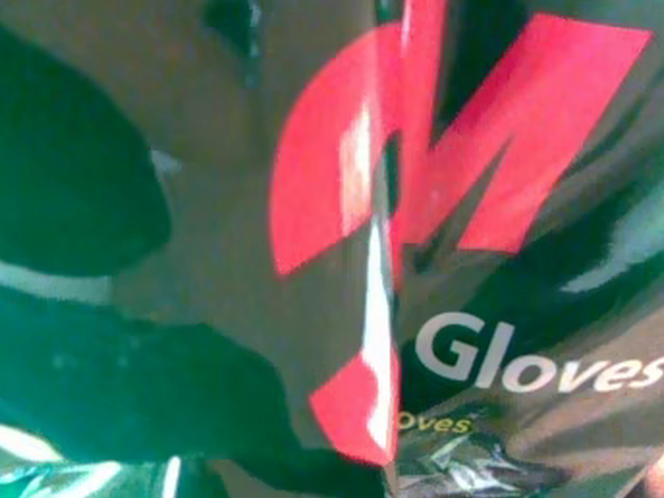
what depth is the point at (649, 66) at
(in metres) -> 0.075m
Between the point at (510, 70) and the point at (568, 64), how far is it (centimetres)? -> 0.7cm
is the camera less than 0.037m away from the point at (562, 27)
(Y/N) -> N
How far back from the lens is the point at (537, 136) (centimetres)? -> 7.7cm
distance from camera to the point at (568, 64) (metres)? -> 0.074m
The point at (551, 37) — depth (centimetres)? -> 7.3cm
